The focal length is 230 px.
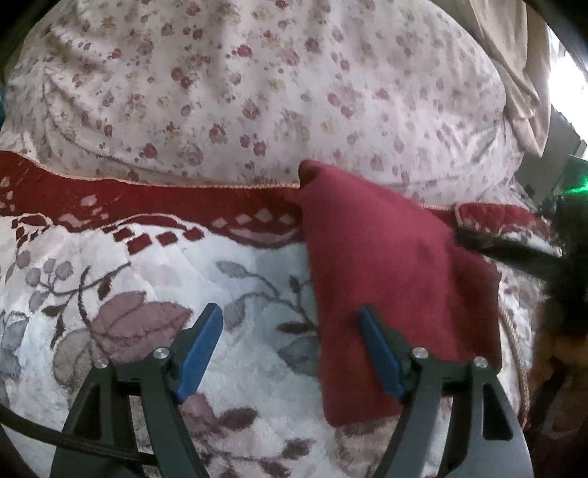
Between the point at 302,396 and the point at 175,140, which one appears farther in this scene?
the point at 175,140

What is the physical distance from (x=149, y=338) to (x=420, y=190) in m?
0.47

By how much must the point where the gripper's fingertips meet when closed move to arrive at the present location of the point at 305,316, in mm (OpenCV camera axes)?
(13, 24, 53)

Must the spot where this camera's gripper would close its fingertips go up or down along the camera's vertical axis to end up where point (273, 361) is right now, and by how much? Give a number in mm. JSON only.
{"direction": "down", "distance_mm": 49}

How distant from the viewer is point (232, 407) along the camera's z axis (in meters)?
0.12

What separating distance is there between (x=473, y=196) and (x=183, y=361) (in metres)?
0.62

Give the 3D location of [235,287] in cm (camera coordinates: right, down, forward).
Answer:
(-4.9, 3.6, 19.1)

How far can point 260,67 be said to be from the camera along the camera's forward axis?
0.847ft

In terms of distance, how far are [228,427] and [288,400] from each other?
0.152ft

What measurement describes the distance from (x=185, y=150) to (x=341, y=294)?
0.960ft

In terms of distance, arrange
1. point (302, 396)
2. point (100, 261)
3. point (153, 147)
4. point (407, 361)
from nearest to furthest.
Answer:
1. point (407, 361)
2. point (302, 396)
3. point (100, 261)
4. point (153, 147)

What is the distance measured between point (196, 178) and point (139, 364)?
0.30 meters

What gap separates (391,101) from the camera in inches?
12.81

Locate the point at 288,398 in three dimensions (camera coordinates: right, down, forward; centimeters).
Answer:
(-0.2, 10.7, 13.3)

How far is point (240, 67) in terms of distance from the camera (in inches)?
9.89

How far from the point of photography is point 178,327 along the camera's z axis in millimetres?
150

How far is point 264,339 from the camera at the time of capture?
0.16m

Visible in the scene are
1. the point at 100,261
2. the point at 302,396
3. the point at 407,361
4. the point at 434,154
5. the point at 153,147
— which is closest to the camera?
the point at 407,361

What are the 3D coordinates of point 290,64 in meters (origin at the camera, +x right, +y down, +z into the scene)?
(0.000, -0.281, 0.266)

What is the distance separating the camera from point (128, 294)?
0.509 ft

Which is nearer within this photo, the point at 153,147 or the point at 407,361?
the point at 407,361

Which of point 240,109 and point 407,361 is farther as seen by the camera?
point 240,109

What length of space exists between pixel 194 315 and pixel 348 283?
119 millimetres

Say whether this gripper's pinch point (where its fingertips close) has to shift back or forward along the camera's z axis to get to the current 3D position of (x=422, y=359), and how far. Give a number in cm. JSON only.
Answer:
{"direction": "back", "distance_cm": 6.5}

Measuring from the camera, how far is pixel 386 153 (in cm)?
34.2

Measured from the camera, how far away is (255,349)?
154 millimetres

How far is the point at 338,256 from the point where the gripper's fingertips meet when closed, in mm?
50
